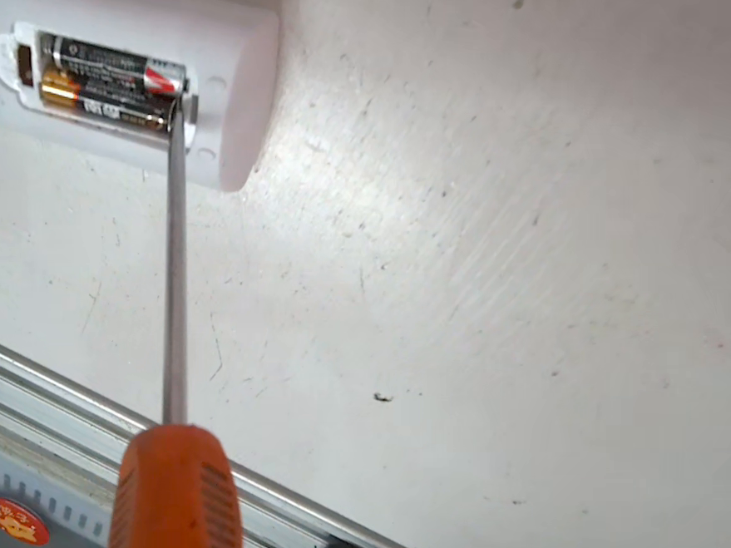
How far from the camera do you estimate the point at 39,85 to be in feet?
0.500

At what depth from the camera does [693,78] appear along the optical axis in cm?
17.0

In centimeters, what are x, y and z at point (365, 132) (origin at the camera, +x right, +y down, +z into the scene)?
(-0.2, -3.9, 17.9)

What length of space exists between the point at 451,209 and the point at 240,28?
82mm

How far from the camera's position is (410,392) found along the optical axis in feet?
0.757

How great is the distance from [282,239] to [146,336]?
7.9 cm

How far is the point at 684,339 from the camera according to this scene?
0.687ft

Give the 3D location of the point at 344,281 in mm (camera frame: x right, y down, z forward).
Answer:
(-9, 3, 206)

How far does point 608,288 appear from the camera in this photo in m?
0.202

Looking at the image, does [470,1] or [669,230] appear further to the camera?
[669,230]

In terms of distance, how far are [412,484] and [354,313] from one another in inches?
3.48

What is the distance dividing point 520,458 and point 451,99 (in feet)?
0.449

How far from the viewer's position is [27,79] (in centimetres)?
15.2

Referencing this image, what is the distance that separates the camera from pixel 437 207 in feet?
0.625

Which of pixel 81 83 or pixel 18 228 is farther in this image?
pixel 18 228

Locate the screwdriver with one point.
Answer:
[175,505]

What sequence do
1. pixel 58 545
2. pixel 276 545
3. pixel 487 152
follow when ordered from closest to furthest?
pixel 487 152, pixel 276 545, pixel 58 545

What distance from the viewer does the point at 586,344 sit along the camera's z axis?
0.700 ft
